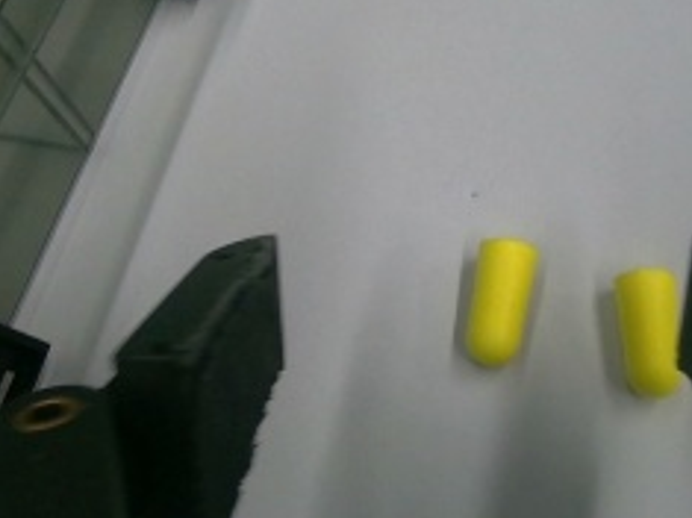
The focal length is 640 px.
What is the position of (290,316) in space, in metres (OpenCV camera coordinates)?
(-0.011, 0.012, 0.140)

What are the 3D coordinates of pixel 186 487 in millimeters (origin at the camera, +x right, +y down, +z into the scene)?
(-17, 25, 73)

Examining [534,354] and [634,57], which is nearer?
[534,354]

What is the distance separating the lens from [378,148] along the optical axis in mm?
153

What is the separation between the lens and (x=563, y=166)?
14.7 centimetres

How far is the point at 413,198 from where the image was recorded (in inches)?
5.78

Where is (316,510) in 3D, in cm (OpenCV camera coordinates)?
(-0.5, 4.8, 12.5)

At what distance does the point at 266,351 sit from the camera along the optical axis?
0.09m

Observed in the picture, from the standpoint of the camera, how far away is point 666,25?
159 mm

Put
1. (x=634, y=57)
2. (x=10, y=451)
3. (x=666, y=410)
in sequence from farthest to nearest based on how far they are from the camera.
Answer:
(x=634, y=57)
(x=666, y=410)
(x=10, y=451)

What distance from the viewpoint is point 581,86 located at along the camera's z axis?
0.15 metres

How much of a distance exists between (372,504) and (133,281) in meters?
0.07

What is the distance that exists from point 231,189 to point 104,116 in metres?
0.04

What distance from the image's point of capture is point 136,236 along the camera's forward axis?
0.491ft

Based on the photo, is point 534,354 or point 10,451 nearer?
point 10,451

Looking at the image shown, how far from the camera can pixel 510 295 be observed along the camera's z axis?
0.12 meters

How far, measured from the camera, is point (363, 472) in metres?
0.13

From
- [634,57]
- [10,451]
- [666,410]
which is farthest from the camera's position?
[634,57]

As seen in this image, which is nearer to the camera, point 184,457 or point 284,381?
point 184,457

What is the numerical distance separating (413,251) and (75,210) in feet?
0.25

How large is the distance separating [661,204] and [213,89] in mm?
112

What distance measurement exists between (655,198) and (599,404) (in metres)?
0.05
